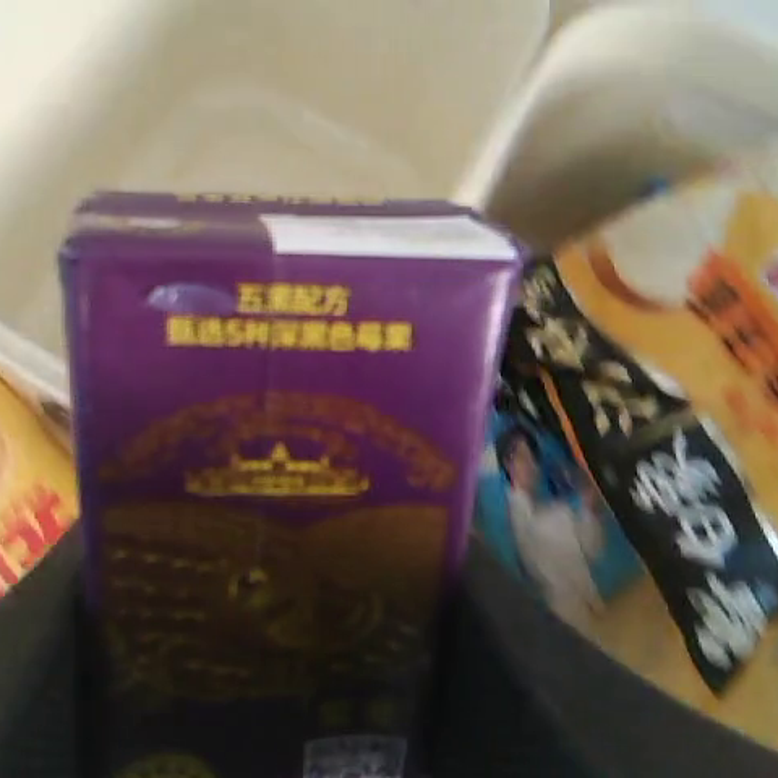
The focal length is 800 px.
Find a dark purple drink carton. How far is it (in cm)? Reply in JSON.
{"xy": [286, 360], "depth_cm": 7.8}
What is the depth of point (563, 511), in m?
0.326
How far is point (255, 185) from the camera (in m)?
0.433
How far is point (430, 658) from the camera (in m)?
0.095
